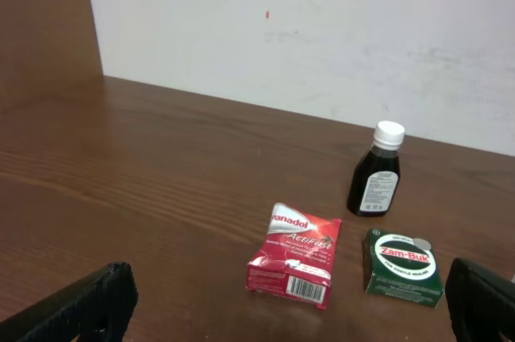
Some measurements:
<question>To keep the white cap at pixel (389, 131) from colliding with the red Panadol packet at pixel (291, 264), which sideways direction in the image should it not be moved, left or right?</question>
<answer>left</answer>
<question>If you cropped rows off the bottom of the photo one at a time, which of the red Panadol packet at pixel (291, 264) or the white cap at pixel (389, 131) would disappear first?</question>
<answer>the red Panadol packet</answer>
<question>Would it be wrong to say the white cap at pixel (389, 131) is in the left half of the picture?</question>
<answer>yes</answer>
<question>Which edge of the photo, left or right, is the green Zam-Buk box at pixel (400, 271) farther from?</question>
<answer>left</answer>
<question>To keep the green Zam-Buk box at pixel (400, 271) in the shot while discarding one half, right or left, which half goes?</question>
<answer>left</answer>
